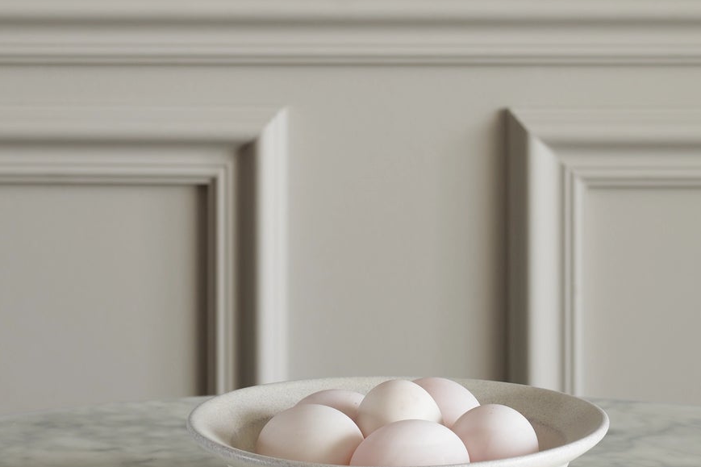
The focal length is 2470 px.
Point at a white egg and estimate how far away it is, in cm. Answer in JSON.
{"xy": [409, 445], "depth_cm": 144.9}
